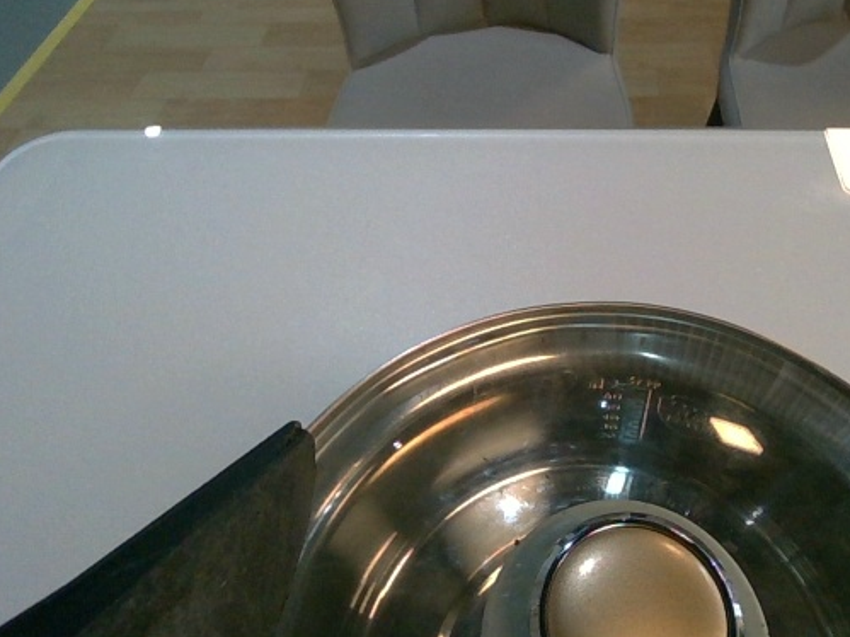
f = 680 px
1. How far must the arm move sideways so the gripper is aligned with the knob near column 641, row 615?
Right 1.5 centimetres
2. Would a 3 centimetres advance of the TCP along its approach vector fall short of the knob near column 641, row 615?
No
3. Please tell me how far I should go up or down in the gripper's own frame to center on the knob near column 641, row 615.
Down 5.8 centimetres
